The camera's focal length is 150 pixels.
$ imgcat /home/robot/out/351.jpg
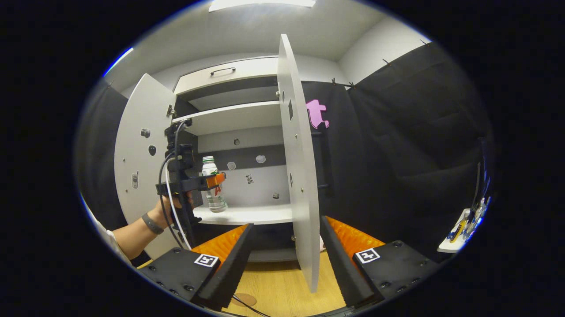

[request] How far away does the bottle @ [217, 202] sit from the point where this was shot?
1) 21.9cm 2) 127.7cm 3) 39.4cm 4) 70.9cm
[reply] 3
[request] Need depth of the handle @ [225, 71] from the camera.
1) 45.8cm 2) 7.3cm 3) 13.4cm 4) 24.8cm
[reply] 1
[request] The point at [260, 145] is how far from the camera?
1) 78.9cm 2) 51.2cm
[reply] 1
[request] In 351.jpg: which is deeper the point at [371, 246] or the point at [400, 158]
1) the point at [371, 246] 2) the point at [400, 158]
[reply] 2
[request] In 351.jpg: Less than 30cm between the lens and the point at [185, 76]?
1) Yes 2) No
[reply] 2
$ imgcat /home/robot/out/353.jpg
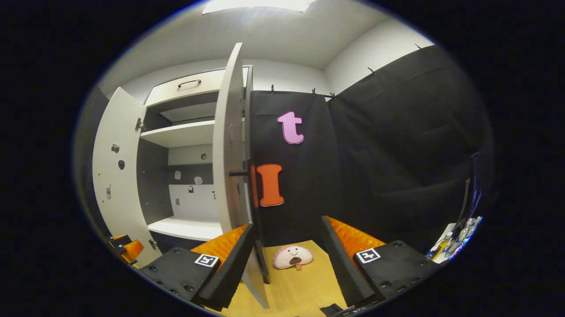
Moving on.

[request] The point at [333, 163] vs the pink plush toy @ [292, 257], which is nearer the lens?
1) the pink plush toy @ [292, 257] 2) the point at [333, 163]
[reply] 1
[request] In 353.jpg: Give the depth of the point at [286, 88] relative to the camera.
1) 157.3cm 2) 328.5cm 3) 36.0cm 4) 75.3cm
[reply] 1
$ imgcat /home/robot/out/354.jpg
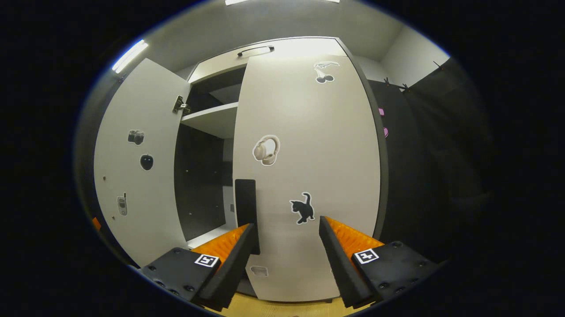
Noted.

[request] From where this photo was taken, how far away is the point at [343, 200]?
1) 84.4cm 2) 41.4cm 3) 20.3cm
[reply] 3
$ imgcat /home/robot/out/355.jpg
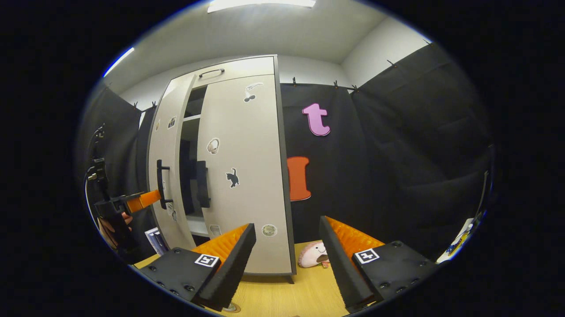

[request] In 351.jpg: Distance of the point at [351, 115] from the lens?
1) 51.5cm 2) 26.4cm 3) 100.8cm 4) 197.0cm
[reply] 3
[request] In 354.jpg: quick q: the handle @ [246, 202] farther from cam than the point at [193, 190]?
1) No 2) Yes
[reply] 1
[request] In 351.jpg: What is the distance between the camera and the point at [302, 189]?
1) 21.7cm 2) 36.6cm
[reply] 1
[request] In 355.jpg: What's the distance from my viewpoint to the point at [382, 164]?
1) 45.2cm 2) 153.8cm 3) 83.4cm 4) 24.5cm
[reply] 3
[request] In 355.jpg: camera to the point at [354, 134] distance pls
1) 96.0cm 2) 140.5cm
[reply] 1
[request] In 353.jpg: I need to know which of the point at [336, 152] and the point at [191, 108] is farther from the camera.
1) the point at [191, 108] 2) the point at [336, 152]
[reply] 2
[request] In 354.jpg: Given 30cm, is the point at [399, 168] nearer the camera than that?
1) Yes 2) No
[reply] 2
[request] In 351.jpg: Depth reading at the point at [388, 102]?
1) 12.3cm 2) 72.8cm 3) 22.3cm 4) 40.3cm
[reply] 2
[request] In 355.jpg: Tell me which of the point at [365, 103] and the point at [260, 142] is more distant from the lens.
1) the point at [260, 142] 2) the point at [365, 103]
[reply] 2
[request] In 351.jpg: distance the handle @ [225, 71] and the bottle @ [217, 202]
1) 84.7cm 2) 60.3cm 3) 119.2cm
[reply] 2
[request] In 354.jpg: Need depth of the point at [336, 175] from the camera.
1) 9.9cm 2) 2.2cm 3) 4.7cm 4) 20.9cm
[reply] 4
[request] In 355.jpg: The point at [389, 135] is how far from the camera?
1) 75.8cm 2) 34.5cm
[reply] 1
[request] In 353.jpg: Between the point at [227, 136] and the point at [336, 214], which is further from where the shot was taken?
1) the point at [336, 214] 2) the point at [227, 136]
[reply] 1
